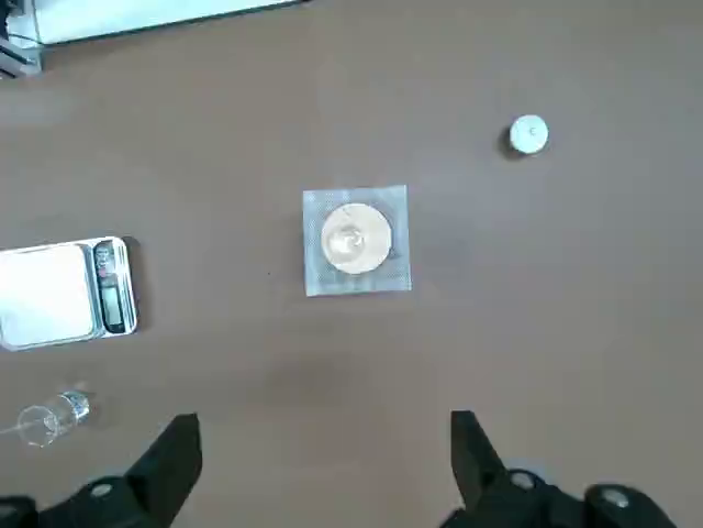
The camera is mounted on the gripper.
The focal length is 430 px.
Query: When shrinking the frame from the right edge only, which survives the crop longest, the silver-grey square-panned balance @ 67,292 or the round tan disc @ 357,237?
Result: the silver-grey square-panned balance
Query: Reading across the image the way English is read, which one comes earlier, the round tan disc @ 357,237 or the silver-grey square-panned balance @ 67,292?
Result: the silver-grey square-panned balance
